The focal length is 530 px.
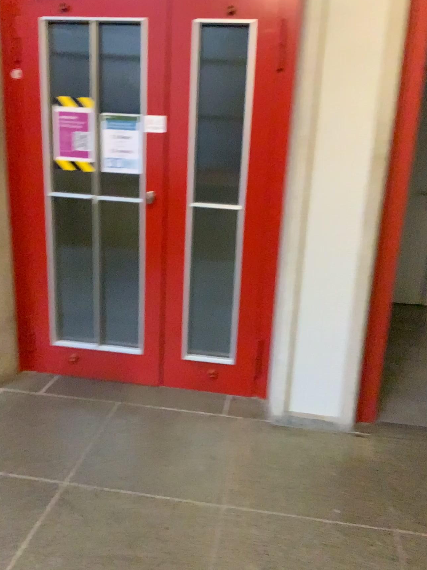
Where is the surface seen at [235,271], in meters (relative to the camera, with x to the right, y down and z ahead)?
(0.12, -0.07, 2.86)

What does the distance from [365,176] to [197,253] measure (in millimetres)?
961

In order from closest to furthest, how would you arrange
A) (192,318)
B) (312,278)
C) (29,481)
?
(29,481) → (312,278) → (192,318)

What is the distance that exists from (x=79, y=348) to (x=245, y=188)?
1.34 meters

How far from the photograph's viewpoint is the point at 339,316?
103 inches

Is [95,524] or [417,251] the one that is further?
[417,251]

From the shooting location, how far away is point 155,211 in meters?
2.83

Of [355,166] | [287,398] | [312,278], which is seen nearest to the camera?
[355,166]

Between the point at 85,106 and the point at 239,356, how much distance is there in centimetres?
157

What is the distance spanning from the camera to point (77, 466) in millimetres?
2336

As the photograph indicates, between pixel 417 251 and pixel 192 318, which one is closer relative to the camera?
pixel 192 318

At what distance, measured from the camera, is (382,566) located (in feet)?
6.22

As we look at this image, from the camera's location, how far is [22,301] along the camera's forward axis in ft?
10.2

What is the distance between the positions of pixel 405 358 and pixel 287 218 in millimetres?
1730

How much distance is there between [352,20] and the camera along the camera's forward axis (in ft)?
7.37

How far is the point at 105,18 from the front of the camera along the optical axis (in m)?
2.59

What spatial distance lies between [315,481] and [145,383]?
1.17 m

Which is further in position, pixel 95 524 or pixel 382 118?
pixel 382 118

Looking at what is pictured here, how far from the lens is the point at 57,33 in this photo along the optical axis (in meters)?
2.66

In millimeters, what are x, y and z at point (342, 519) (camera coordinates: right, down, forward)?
(507, 919, 2110)

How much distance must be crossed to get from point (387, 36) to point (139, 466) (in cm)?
212

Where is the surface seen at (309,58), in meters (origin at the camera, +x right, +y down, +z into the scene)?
(0.41, -0.97, 2.27)

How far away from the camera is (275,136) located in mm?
2605
